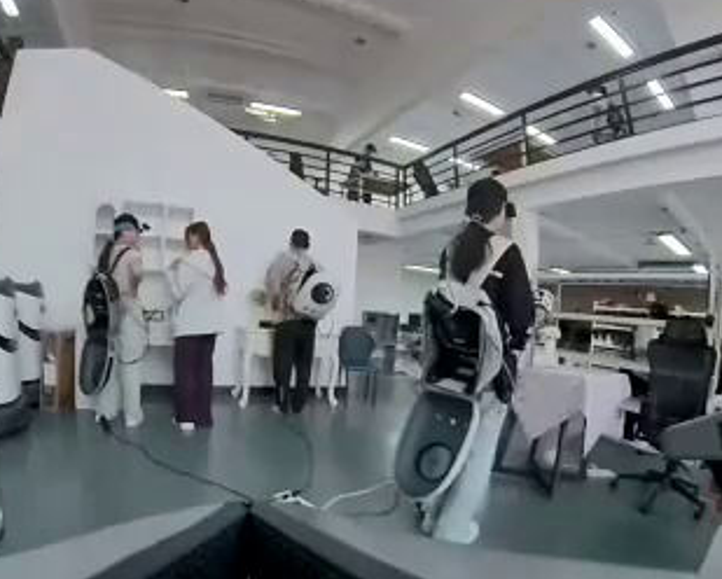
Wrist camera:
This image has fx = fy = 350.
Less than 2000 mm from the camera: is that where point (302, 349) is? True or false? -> false
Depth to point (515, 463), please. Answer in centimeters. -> 251.1 cm.
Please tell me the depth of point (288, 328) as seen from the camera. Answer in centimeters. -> Somewhere near 315.9 cm.
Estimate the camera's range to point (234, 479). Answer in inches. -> It's 67.6 in away.
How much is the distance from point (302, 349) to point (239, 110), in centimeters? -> It comes to 702.0 cm.
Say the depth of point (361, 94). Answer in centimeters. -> Roughly 787.7 cm from the viewpoint.
